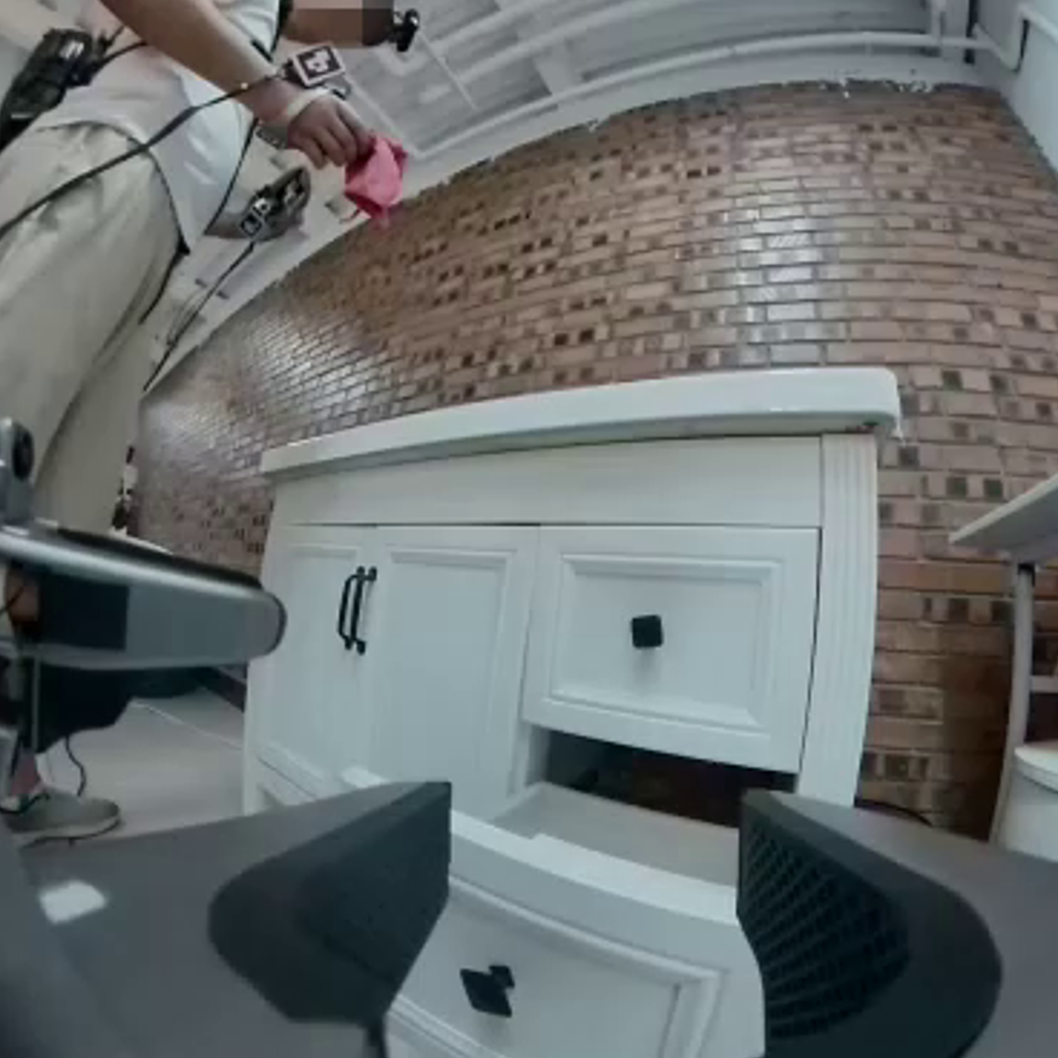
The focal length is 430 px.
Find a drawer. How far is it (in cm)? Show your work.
Position in the image: (665, 639)
Edges: (532, 628), (813, 651)
Apparent span = sqrt((813 - 532)^2 + (651 - 628)^2) = 282 px
Actual span: about 28.1 cm
Depth = focal length * actual span / apparent span = 430 * 28.1 / 282 = 42.8 cm
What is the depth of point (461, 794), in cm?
47.5
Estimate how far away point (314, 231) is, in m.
2.204
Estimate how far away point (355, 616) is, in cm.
58.4
